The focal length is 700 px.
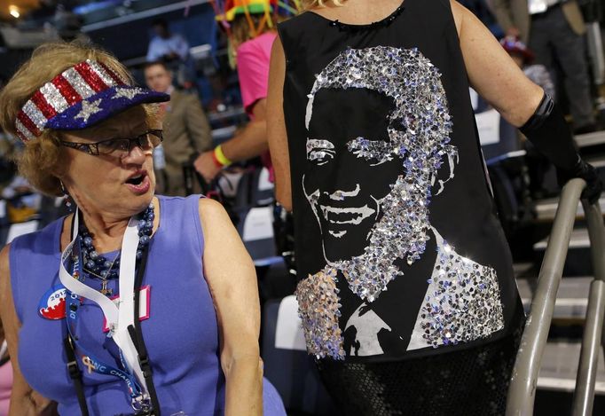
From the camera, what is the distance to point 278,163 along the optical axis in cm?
157

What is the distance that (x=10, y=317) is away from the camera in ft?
5.03

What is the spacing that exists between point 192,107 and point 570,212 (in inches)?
188

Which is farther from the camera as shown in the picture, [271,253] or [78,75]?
[271,253]

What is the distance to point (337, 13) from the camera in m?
1.43

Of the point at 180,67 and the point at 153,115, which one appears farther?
the point at 180,67

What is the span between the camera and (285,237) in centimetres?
253

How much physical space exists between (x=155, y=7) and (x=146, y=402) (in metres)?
10.3

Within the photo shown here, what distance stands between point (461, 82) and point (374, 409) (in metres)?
0.69

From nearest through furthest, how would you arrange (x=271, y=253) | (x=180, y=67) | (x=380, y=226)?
(x=380, y=226) → (x=271, y=253) → (x=180, y=67)

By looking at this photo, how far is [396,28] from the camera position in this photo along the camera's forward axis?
1.38 metres

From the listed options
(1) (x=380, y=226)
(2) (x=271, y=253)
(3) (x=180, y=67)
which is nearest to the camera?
(1) (x=380, y=226)

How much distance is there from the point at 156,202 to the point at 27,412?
555 millimetres

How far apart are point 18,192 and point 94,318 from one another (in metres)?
5.49

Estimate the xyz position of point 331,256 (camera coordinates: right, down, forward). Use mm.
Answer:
(57, 97, 1396)

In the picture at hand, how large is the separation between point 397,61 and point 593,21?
4.65m

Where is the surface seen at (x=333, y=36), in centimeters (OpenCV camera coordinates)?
(6, -34, 141)

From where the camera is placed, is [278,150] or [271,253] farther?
[271,253]

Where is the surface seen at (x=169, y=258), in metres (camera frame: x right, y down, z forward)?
(-0.28, 0.10, 1.46)

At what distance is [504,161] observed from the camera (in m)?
3.35

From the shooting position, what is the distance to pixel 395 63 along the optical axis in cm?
137

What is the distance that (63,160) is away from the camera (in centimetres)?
145

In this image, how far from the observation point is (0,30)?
27.3ft
